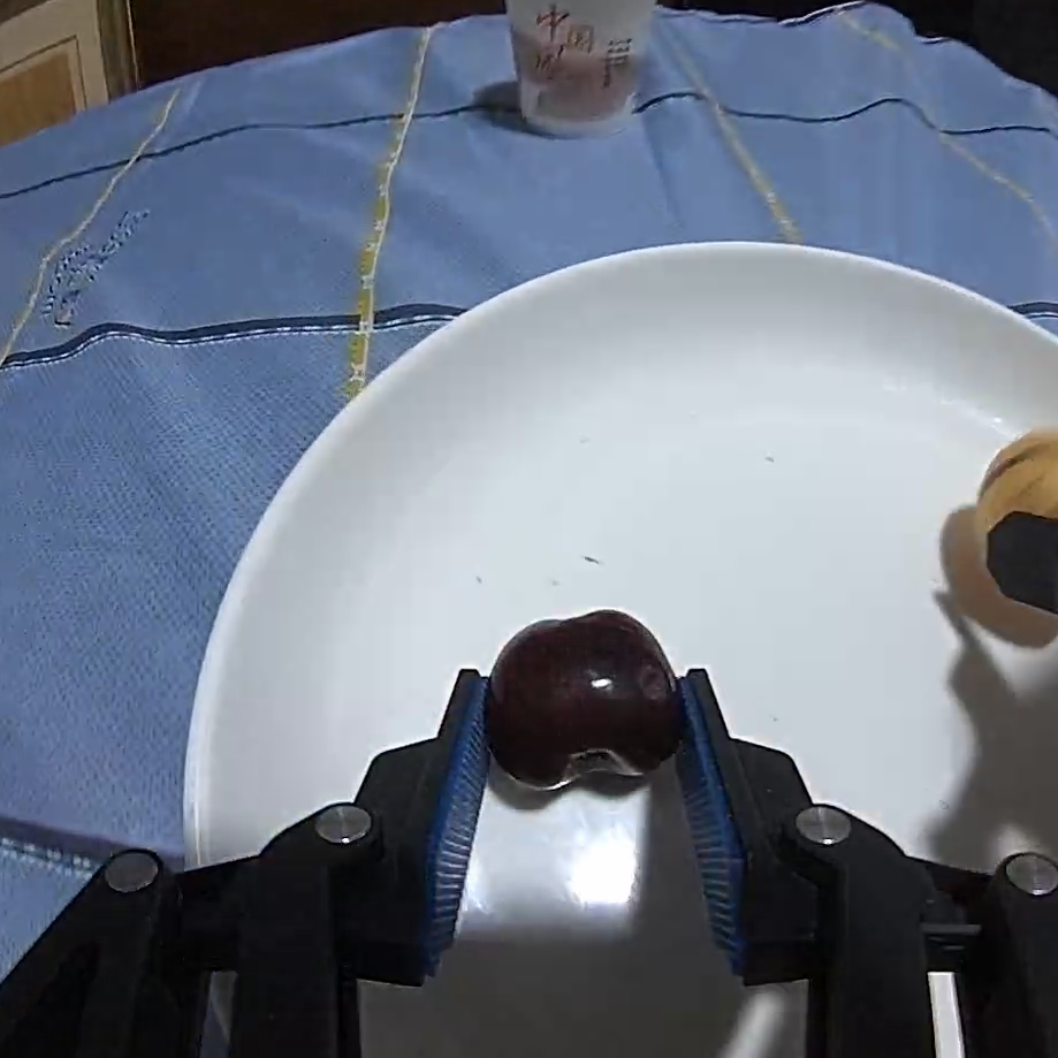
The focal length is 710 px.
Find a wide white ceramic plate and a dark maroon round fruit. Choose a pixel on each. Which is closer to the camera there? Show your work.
Wide white ceramic plate: pixel (645, 448), depth ≈ 16.5 cm
Dark maroon round fruit: pixel (580, 710), depth ≈ 10.6 cm
Comparison: 10.6 < 16.5
Closer to the camera: dark maroon round fruit
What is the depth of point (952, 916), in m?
0.062
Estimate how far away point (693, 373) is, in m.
0.171
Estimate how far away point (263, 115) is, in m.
0.303
